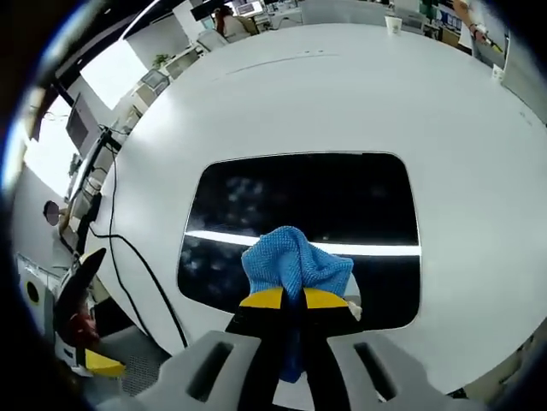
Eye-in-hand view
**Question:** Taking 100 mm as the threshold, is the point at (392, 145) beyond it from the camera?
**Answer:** Yes.

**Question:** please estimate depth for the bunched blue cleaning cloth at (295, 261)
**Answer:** 108 mm or so.

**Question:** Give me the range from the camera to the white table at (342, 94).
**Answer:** It's 215 mm away.

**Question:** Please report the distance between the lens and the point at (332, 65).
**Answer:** Somewhere near 266 mm.

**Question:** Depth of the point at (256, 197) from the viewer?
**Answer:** Somewhere near 172 mm.

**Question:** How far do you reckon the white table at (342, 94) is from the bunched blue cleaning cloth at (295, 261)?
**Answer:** It comes to 239 mm.

